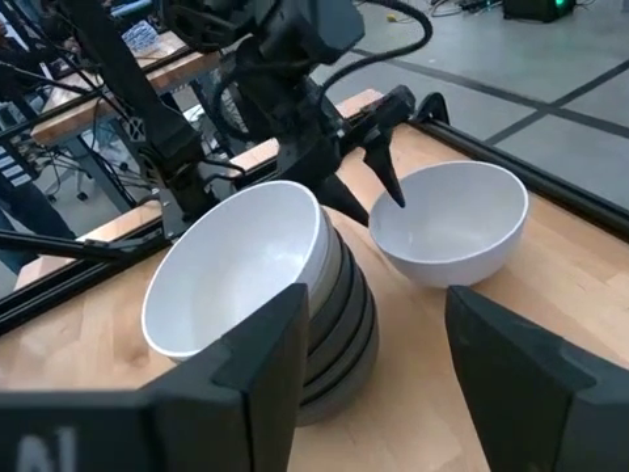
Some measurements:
**Question:** What about the bowl near (x=444, y=237), within 20 cm of the jaw tips?
**Answer:** no

